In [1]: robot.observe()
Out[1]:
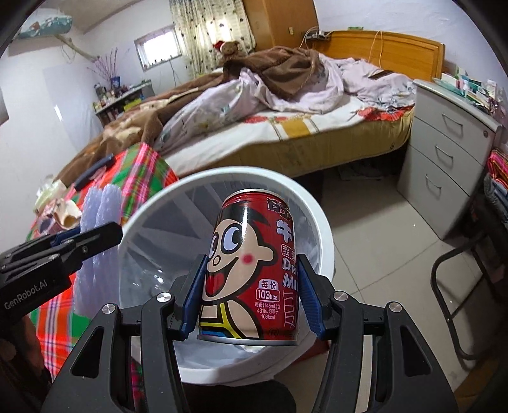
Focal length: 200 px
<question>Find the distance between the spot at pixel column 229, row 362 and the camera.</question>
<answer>0.105 metres, roughly.</answer>
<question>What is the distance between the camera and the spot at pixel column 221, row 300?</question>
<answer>Around 0.075 metres.</answer>
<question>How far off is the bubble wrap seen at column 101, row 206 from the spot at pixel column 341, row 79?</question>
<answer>I'd say 1.014 metres.</answer>
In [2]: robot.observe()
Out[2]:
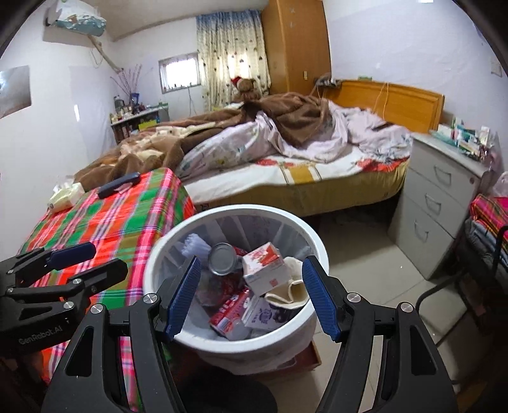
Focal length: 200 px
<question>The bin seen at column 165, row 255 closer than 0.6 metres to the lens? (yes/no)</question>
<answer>Yes</answer>
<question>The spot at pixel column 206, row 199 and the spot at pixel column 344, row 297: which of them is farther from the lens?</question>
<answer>The spot at pixel column 206, row 199 is the more distant one.</answer>
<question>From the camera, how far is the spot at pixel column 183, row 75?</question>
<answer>2.139 metres.</answer>
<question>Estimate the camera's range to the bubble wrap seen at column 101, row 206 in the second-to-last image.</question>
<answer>The camera is 0.128 metres from the bubble wrap seen at column 101, row 206 in the second-to-last image.</answer>
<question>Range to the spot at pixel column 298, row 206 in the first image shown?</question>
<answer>Somewhere near 0.199 metres.</answer>
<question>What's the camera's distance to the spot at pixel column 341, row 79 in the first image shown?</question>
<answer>The depth is 0.700 metres.</answer>
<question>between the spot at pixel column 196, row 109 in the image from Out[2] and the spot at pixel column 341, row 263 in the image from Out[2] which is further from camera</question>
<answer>the spot at pixel column 196, row 109 in the image from Out[2]</answer>
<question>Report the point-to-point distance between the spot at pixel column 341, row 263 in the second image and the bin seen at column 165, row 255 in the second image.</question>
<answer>They're about 0.780 metres apart.</answer>
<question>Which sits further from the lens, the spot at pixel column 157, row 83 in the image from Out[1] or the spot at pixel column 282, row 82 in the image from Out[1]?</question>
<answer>The spot at pixel column 157, row 83 in the image from Out[1] is deeper.</answer>
